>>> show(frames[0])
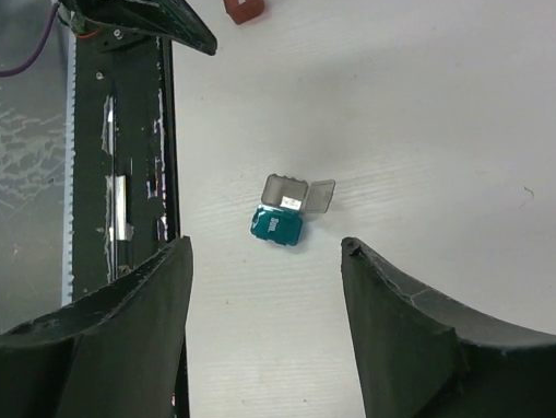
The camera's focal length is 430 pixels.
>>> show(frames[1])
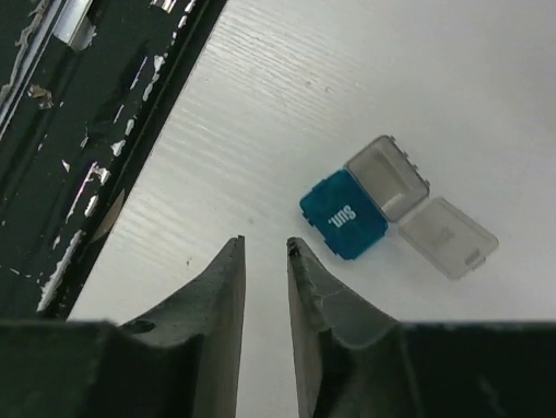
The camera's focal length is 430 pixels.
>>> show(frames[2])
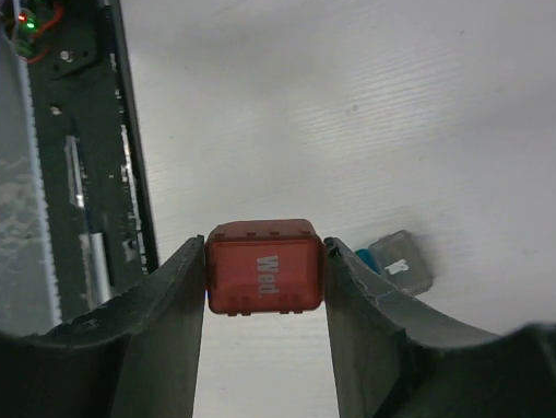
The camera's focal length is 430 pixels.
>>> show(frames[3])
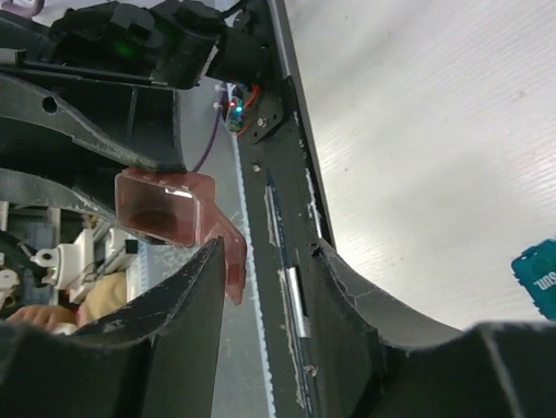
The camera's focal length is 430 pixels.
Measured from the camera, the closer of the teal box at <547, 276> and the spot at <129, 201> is the spot at <129, 201>.
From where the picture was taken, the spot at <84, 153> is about 23.7 centimetres away.
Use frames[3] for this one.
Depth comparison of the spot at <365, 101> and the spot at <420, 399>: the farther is the spot at <365, 101>.
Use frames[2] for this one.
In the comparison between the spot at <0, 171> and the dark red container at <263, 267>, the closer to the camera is the dark red container at <263, 267>.
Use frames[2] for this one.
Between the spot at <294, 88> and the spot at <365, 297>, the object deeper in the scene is the spot at <294, 88>.
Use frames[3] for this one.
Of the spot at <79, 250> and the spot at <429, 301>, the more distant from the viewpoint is the spot at <79, 250>.
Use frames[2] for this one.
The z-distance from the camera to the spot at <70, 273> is 40.5 centimetres.
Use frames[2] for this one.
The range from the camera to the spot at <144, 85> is 37.3 centimetres.
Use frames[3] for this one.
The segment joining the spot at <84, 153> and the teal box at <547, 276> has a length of 26.3 centimetres.
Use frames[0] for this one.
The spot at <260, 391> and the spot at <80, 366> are 32.8 centimetres apart.
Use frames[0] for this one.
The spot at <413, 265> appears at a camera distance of 34.7 centimetres.
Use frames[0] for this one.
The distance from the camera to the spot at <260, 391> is 36.3 centimetres.
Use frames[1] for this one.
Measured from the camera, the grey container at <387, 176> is 21.9 centimetres away.
